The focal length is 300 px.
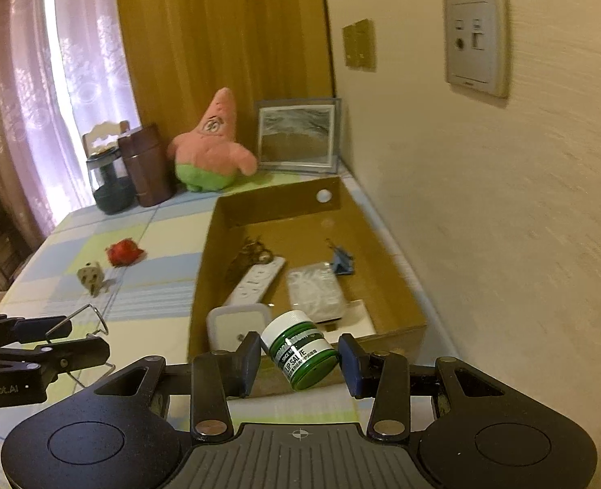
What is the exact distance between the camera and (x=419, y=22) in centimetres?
24.1

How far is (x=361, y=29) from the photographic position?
40.2 cm

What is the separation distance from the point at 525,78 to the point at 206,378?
23.8cm

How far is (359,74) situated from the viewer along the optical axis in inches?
19.39

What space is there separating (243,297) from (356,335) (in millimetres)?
141

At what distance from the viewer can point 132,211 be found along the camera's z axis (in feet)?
2.254

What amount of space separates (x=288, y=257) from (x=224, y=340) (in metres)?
0.192

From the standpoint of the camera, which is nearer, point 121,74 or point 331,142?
point 331,142

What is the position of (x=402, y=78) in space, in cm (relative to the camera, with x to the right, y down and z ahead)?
(12.7, -21.0, 32.7)

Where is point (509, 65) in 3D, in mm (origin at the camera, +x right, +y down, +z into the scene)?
(146, -129, 147)

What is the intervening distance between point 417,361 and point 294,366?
0.699ft

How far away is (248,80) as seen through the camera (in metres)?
0.658

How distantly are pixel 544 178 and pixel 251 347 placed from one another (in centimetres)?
19.9

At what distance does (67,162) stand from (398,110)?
1.858 metres

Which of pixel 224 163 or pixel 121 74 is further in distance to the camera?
pixel 121 74

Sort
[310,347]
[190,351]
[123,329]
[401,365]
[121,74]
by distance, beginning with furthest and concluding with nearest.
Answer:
[121,74]
[123,329]
[190,351]
[310,347]
[401,365]

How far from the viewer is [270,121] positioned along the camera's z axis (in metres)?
0.684

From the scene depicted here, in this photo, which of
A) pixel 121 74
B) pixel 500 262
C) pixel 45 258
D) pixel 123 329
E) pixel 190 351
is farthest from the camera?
pixel 121 74

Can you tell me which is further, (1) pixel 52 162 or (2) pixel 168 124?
(1) pixel 52 162

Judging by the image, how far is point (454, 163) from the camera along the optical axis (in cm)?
26.0

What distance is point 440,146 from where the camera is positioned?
0.922 feet

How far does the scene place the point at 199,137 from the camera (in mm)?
625

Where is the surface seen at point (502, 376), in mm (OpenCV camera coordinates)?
(178, 112, 205)
